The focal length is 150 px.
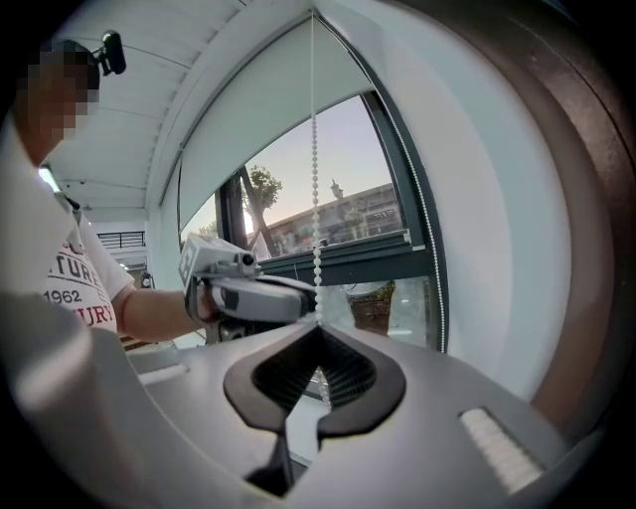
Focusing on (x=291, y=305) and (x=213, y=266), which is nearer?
(x=291, y=305)

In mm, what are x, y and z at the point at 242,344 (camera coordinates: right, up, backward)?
(-40, -47, -64)

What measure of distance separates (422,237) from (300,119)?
1.784 ft

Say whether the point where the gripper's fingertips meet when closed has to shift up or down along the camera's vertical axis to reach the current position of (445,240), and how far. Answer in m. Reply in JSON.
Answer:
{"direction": "up", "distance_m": 0.079}

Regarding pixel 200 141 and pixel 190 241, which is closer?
pixel 190 241

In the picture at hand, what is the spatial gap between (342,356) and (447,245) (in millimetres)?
360

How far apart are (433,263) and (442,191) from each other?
0.176m

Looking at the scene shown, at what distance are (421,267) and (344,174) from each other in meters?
0.371

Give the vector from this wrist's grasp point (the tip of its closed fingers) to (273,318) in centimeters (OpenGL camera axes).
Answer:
(-3.3, -0.4, -1.0)

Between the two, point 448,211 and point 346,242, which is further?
point 346,242

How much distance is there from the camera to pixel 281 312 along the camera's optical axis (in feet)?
0.378

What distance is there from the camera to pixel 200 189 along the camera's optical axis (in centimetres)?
80.2

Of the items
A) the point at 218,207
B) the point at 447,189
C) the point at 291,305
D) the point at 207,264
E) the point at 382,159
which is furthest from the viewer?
the point at 218,207

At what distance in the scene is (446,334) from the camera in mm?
297

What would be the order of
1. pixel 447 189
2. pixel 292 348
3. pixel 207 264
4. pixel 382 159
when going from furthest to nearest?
pixel 382 159, pixel 447 189, pixel 207 264, pixel 292 348

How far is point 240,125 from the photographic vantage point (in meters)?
0.570

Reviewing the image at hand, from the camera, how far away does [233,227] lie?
71.3 centimetres

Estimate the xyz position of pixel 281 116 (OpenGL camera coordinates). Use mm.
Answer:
(-155, 520, -456)

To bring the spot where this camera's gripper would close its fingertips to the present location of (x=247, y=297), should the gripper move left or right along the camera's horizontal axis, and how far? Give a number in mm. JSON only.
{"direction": "left", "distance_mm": 57}

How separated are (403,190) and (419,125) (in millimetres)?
180

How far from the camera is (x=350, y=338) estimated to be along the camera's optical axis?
0.265 ft

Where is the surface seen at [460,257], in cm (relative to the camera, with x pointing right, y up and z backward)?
(31.3, -1.6, -26.7)

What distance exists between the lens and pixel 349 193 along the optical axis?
46.1 centimetres

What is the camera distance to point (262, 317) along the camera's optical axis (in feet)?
0.386

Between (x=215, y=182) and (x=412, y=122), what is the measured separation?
930 millimetres

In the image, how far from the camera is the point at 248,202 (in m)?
0.695

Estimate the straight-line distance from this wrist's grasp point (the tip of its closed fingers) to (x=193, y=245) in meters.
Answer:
0.161
